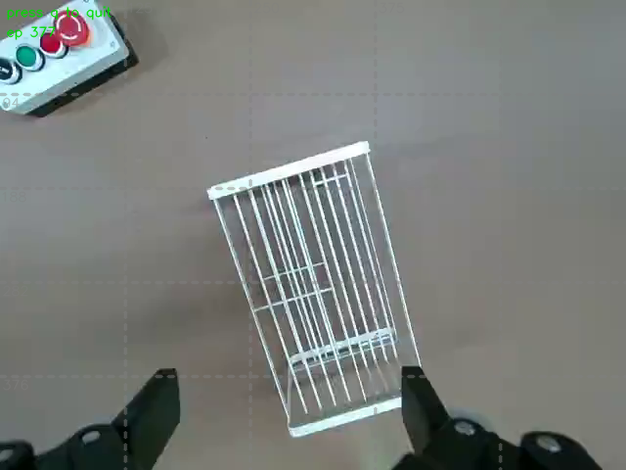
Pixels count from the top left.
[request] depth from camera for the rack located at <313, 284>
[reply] 58.8 centimetres.
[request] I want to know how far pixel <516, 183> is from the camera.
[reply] 58.5 centimetres.
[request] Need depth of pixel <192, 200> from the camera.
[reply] 56.8 centimetres.
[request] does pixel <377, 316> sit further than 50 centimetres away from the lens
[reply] Yes.
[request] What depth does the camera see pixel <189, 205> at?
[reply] 56.9 centimetres.
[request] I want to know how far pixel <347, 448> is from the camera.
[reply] 65.2 centimetres.
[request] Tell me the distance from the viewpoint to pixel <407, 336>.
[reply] 62.0 centimetres.
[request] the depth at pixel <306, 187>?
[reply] 57.1 centimetres.
